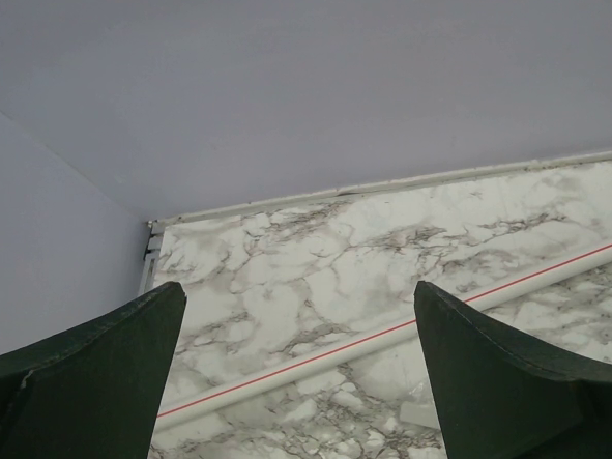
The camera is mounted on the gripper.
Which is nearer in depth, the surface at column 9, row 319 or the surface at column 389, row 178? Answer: The surface at column 9, row 319
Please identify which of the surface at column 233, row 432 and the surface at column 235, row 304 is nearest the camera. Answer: The surface at column 233, row 432
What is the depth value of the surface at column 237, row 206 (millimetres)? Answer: 651 millimetres
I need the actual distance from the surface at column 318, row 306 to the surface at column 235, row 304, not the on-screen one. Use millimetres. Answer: 120 millimetres
